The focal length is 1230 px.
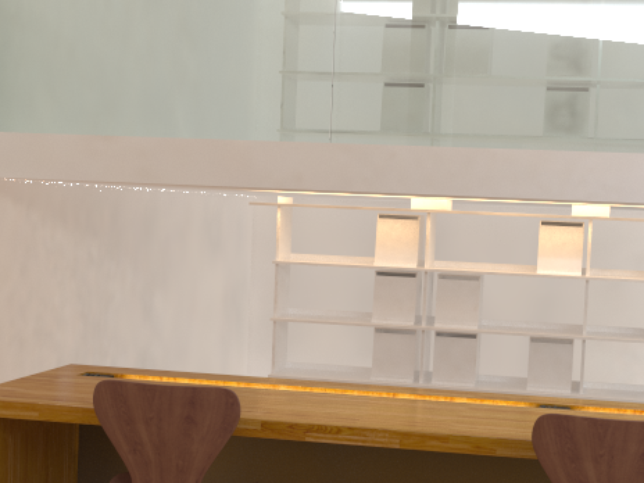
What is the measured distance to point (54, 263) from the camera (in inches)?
286

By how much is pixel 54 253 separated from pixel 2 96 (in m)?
1.28

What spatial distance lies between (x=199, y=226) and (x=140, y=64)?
12.7 feet

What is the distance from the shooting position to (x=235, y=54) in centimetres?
599

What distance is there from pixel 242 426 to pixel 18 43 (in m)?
3.63

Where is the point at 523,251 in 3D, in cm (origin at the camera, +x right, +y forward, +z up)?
(180, 1089, -9)

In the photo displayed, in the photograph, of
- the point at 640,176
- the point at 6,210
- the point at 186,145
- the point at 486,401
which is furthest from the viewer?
the point at 6,210

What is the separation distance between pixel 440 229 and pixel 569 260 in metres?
4.27

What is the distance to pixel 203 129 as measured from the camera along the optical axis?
238 inches

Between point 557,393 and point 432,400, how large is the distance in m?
3.34

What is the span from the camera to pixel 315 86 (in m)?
5.91

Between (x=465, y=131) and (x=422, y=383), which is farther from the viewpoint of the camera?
(x=422, y=383)

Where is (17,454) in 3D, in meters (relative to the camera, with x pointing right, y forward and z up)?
(-0.89, 3.62, -0.63)

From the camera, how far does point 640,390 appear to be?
698 cm

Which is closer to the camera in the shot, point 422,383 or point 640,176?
point 640,176

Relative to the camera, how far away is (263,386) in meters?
3.80

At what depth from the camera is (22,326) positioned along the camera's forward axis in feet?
22.6

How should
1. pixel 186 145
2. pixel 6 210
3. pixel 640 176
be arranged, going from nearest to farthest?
1. pixel 640 176
2. pixel 186 145
3. pixel 6 210

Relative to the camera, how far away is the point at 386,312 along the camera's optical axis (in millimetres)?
7025

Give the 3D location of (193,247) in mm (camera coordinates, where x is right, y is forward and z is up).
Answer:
(-1011, 9768, -52)

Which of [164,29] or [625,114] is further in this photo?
[164,29]

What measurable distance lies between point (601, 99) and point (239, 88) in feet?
5.64

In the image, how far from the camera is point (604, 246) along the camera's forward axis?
423 inches
